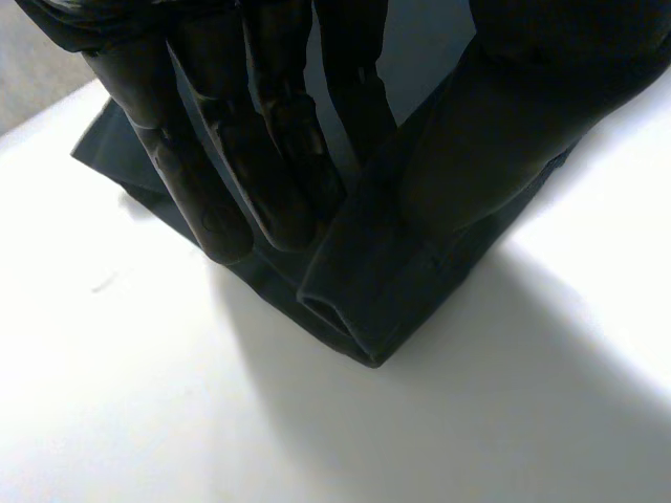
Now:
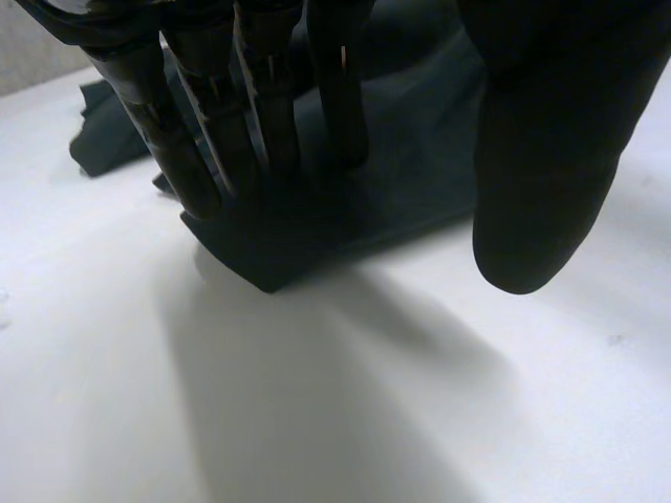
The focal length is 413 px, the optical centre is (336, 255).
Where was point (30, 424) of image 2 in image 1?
[250, 345]
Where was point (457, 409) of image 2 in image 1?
out of view
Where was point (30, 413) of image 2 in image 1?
[246, 334]
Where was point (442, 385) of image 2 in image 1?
out of view
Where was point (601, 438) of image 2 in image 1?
out of view
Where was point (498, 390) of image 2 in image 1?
out of view
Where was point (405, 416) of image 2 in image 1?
out of view
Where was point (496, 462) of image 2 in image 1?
out of view
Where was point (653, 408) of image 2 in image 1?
out of view
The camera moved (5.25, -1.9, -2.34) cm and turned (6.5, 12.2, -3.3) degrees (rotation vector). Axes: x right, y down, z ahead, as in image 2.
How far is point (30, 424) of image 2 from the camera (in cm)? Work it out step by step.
In image 1: (250, 345)
Lens distortion: small
With the camera's turn undone = (250, 345) rotated by (-6.5, -12.2, 3.3) degrees = (140, 396)
Parallax in x = 140 - 30 = 110 px
Pixels from centre = 140 - 336 = -196 px
Depth = (focal length * move right - pixels from centre * move ahead) / parallax = (413 * 5.25 - (-196) * (-2.34)) / 110 = (2168.25 - 458.64) / 110 = 1709.61 / 110 = 15.5 cm
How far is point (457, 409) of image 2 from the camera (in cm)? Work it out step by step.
In image 1: out of view, so can't triangulate
Depth ~ 13.5 cm
